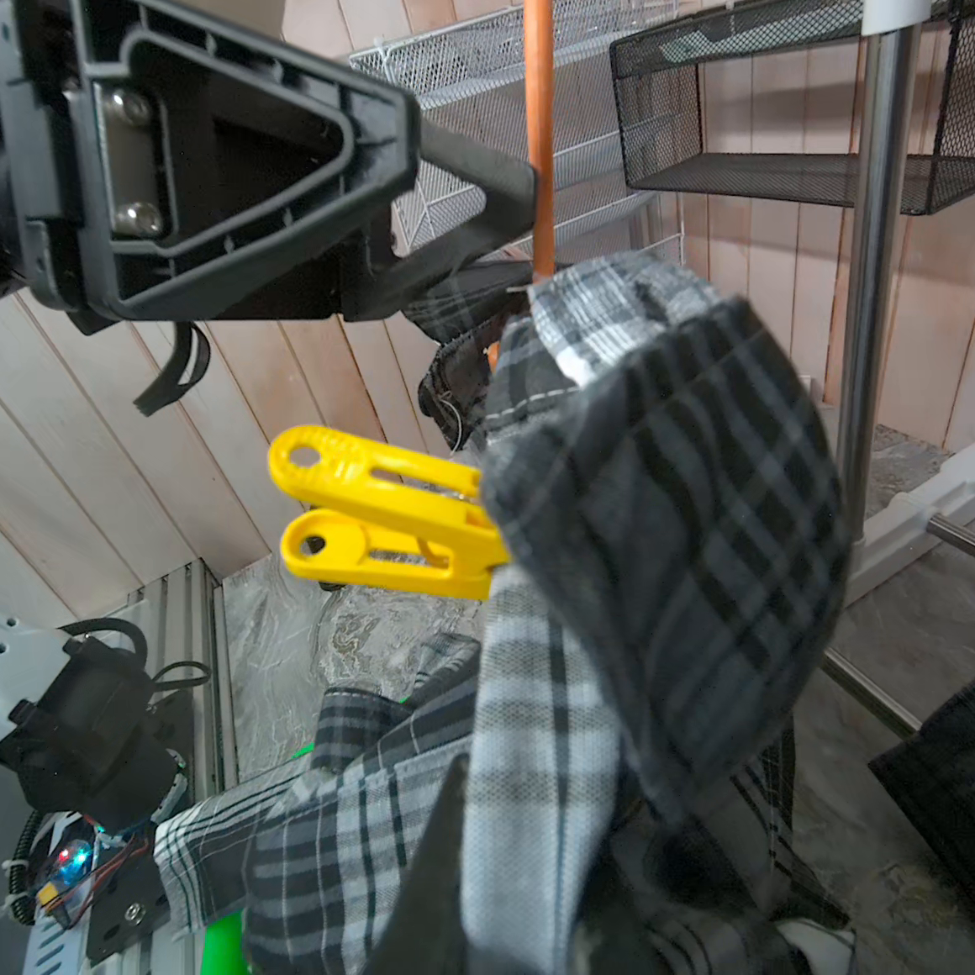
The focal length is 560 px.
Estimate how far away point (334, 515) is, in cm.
9.7
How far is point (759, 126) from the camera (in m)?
0.617
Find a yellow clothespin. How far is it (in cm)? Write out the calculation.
Position in the image: (371, 518)
Opposite edges: (379, 586), (396, 447)
Apparent span = √((396 - 379)² + (586 - 447)²) = 140 px
Real span ≈ 2.3 cm
Depth = focal length · real span / apparent span = 560 · 2.3 / 140 = 9.2 cm
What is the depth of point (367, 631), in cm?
55.9
